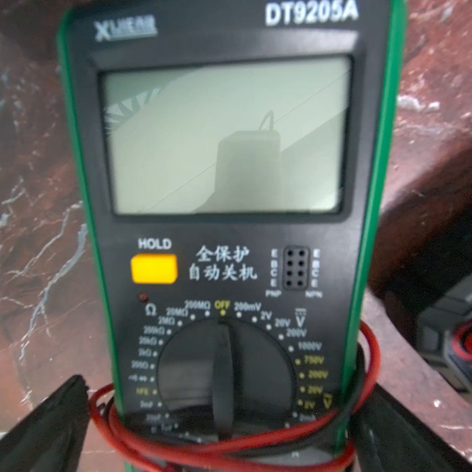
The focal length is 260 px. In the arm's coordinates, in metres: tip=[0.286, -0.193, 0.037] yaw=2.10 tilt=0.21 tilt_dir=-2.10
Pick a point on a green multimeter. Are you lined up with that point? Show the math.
Green multimeter: at (224, 245)
Spot straight below the gripper: (217, 384)
Gap right in the image ≈ 0.003 m
Gap up in the image ≈ 0.052 m
Image right, in the arm's axes = (cos(yaw), sin(yaw)) = (cos(2.10), sin(2.10)) = (-0.505, 0.863)
Image up, in the arm's axes = (-sin(yaw), cos(yaw)) = (-0.863, -0.505)
Move = gap right × image right + gap up × image up = 0.003 × (-0.505, 0.863) + 0.052 × (-0.863, -0.505) = (-0.046, -0.024) m
Target = tip + move = (0.286, -0.193) + (-0.046, -0.024) = (0.240, -0.217) m
Length of the move = √((-0.046)² + (-0.024)²) = 0.052 m
Lined up (within 0.02 m)? 0.052 ≥ 0.02, so no
